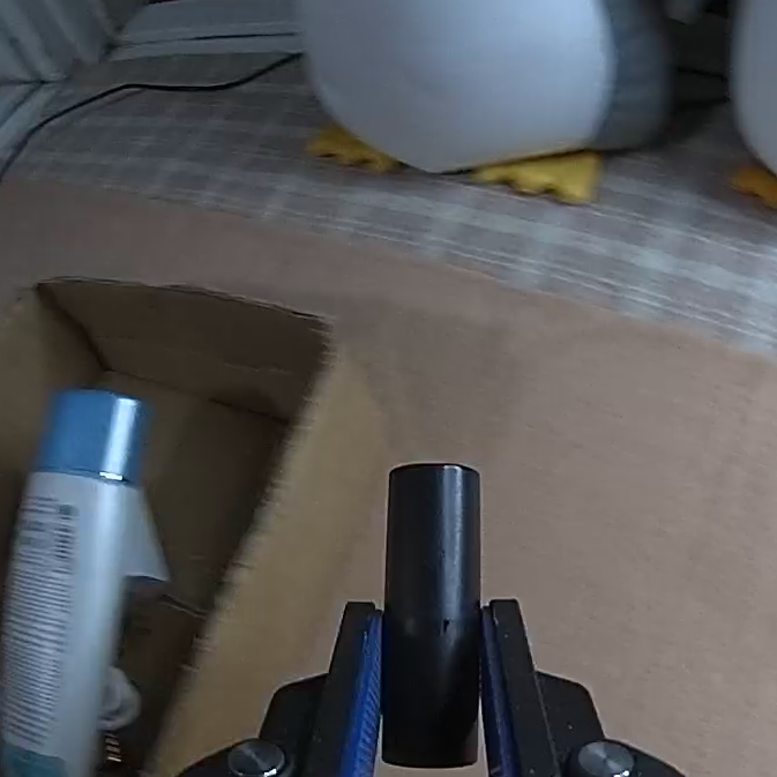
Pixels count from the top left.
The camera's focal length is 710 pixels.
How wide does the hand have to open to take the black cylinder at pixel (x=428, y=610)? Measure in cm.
1.6

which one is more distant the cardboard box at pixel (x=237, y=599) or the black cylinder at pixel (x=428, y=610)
cardboard box

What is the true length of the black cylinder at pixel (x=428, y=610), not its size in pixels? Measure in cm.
5.2

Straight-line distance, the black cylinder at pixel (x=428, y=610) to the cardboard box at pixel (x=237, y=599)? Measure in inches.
3.0

